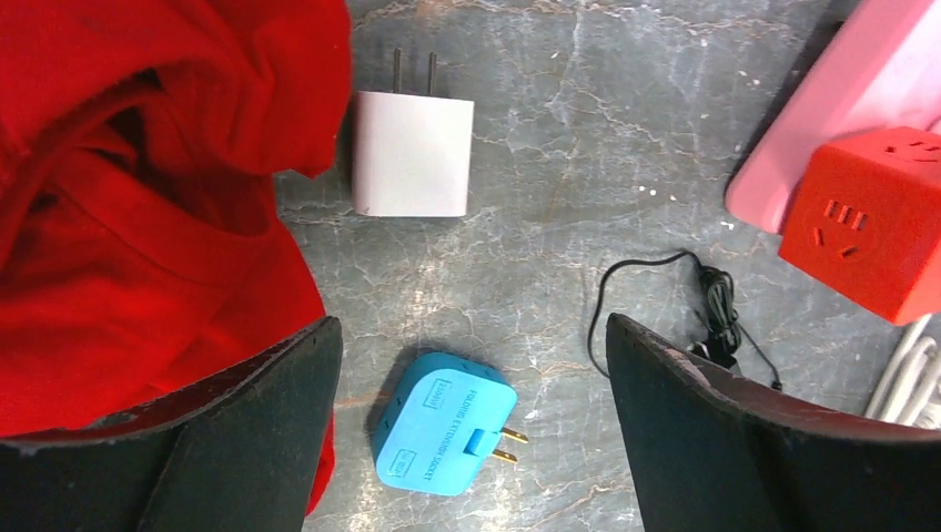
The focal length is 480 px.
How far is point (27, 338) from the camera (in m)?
0.115
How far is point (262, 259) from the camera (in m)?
0.151
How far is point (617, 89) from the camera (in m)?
0.215
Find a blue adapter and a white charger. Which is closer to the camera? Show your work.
Blue adapter: pixel (439, 429), depth ≈ 22.0 cm
White charger: pixel (413, 130), depth ≈ 16.4 cm
Comparison: 16.4 < 22.0
Answer: white charger
